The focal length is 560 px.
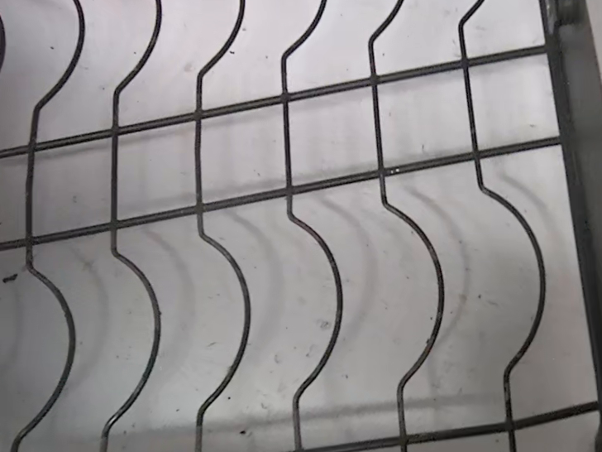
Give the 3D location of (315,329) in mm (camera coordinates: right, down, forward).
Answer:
(6, 35, 204)

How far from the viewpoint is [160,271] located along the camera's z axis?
23.7 centimetres

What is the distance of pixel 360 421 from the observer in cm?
18.9

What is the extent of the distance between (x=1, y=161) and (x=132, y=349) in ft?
0.350

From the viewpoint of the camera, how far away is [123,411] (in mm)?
223

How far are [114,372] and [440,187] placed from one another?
13.8 centimetres

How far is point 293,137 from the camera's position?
233 millimetres

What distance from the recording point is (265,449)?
199 millimetres

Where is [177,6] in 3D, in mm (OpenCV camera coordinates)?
(-48, -86, 284)

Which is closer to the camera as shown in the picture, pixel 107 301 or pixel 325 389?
pixel 325 389

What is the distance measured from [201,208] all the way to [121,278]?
0.040 m

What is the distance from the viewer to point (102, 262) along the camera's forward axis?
0.251m

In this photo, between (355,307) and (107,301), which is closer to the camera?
(355,307)

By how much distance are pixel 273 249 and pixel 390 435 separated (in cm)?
7.8

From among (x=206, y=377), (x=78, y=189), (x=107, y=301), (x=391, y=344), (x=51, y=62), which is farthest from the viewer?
(x=51, y=62)

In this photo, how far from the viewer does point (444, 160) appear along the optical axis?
209mm

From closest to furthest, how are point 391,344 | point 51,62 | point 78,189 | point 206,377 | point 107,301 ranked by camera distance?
1. point 391,344
2. point 206,377
3. point 107,301
4. point 78,189
5. point 51,62

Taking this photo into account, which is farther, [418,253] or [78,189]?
[78,189]

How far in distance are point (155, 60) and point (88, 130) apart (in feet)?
0.130

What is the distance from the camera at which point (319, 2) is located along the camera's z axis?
25.0cm

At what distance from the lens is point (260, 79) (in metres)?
0.251

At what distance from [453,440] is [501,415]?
19mm

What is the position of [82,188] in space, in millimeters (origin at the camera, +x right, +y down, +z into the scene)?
(-84, -11, 269)
